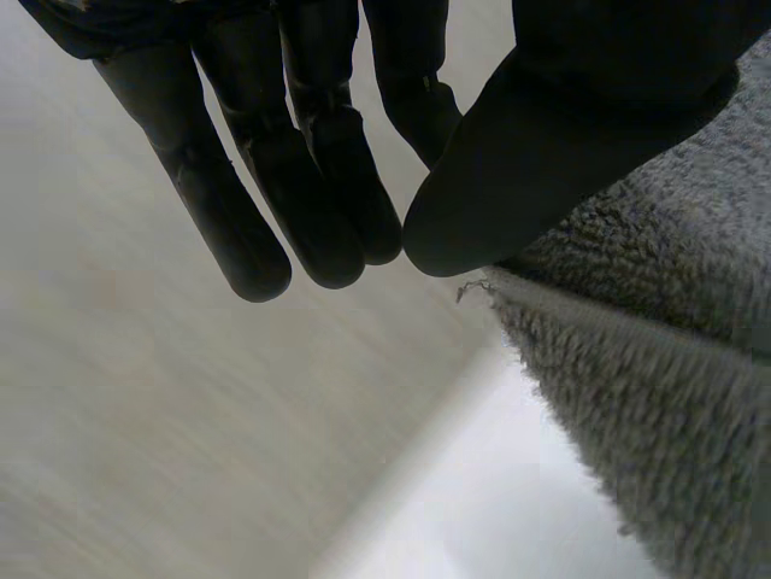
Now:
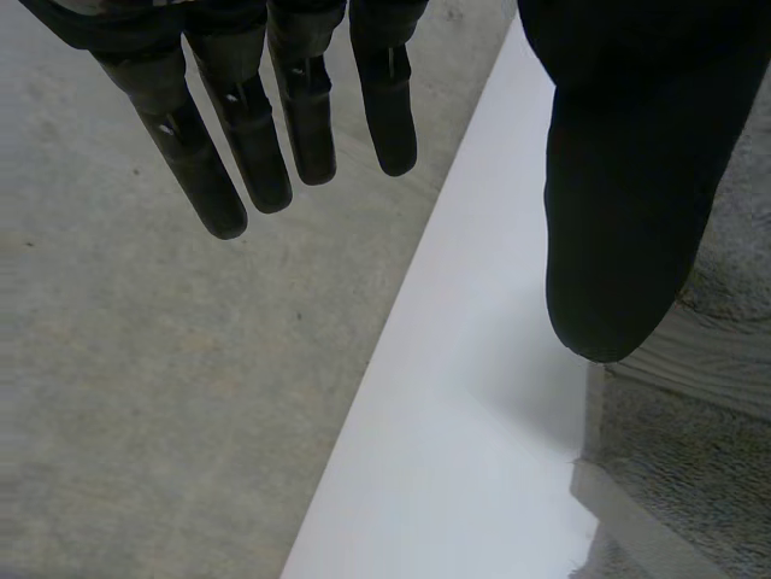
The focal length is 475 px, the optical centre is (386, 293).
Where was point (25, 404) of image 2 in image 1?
[83, 452]
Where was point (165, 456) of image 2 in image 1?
[187, 540]
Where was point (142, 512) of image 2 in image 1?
out of view
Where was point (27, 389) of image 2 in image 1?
[90, 437]
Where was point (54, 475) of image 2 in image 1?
[81, 529]
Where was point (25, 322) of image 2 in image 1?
[113, 376]
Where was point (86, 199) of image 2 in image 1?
[204, 280]
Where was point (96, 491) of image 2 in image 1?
[112, 557]
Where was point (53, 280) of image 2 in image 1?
[151, 344]
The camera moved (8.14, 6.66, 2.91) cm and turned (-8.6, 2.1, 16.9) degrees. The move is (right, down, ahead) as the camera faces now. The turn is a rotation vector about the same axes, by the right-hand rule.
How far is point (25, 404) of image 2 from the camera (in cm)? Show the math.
In image 1: (83, 452)
Lens distortion: small
With the camera's turn undone = (83, 452) rotated by (8.6, -2.1, -16.9) degrees = (122, 459)
Parallax in x = 122 - 25 = 97 px
Pixels from centre = 122 - 386 = -264 px
Depth = (focal length * move right - pixels from centre * move ahead) / parallax = (475 * 8.14 - (-264) * 2.91) / 97 = (3866.5 - (-768.24)) / 97 = 4634.74 / 97 = 47.8 cm
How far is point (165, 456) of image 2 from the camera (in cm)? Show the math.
In image 1: (187, 540)
Lens distortion: small
With the camera's turn undone = (187, 540) rotated by (8.6, -2.1, -16.9) degrees = (248, 504)
Parallax in x = 248 - 165 = 83 px
Pixels from centre = 248 - 386 = -138 px
Depth = (focal length * move right - pixels from centre * move ahead) / parallax = (475 * 8.14 - (-138) * 2.91) / 83 = (3866.5 - (-401.58)) / 83 = 4268.08 / 83 = 51.4 cm
